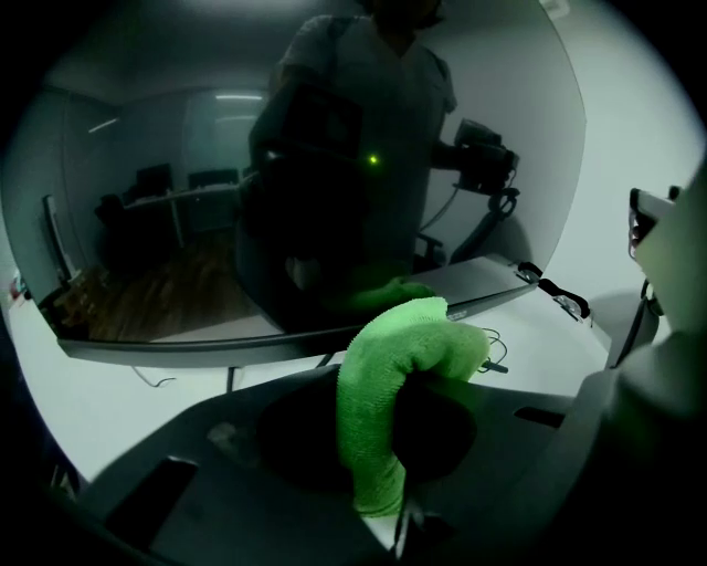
farther from camera (the surface at (496, 326) vs the green cloth seen at (390, 387)):
surface at (496, 326)
the surface at (496, 326)–the green cloth seen at (390, 387) distance (millimetres):
433
estimated depth of the surface at (412, 354) (millimetres):
69
the surface at (502, 326) depth (millimetres):
329
Distance (the surface at (502, 326), the surface at (412, 354)) (millimetres):
435
